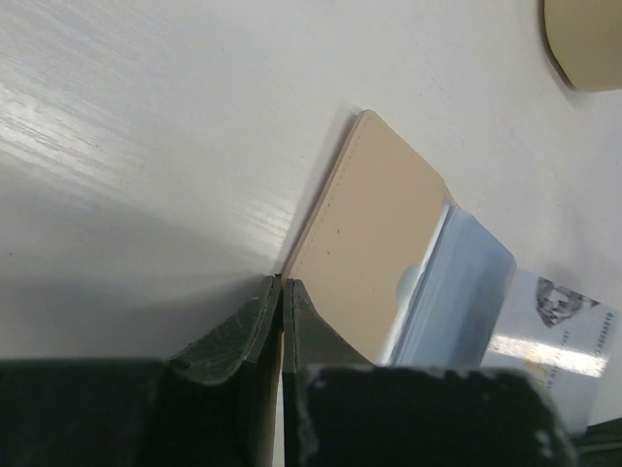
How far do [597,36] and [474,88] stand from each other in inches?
3.44

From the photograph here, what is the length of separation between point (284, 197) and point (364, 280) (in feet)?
0.175

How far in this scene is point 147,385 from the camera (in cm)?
3.3

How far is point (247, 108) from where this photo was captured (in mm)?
141

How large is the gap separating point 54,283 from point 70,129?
41 millimetres

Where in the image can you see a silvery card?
(553, 336)

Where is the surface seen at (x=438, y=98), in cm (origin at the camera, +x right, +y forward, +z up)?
(6.2, 20.6, 6.5)

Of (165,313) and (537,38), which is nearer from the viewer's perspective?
(165,313)

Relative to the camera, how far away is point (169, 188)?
0.415 ft

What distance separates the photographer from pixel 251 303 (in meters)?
0.115

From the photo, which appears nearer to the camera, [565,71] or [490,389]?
[490,389]

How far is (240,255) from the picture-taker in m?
0.144

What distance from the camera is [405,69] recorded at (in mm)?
188

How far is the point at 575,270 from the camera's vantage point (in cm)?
33.4

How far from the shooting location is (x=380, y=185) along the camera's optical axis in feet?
0.592

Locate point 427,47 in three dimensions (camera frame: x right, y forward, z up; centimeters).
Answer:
(5.4, 19.7, 8.6)

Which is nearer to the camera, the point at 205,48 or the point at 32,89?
the point at 32,89

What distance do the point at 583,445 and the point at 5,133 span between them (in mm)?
252
